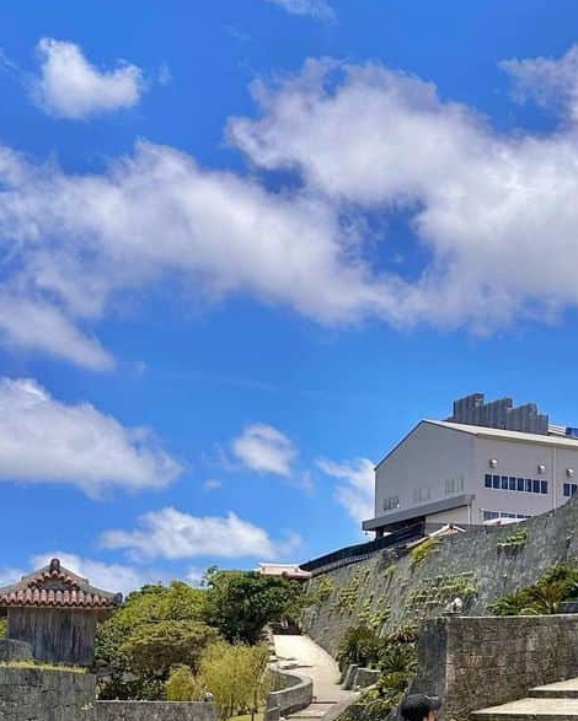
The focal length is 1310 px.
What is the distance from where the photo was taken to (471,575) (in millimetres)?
44992

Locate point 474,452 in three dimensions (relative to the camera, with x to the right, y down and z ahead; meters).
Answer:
(10.16, 5.10, 71.17)

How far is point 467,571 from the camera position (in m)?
45.4

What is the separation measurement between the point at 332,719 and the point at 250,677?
12149mm

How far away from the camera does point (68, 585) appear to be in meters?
32.5

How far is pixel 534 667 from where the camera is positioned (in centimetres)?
2083

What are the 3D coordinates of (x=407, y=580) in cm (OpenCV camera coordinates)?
(460, 856, 5012)

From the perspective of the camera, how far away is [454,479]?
7245 centimetres

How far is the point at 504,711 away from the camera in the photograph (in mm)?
19161

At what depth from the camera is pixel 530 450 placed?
73212 mm

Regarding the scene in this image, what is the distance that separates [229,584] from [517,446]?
21.6 metres

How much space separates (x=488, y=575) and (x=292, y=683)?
8223 mm

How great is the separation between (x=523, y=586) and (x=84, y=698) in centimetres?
2283

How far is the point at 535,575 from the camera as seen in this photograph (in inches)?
1611

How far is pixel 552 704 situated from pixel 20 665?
317 inches

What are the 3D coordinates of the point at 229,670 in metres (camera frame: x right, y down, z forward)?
(-1.83, 9.52, 39.82)

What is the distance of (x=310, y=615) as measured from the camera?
60.4 meters
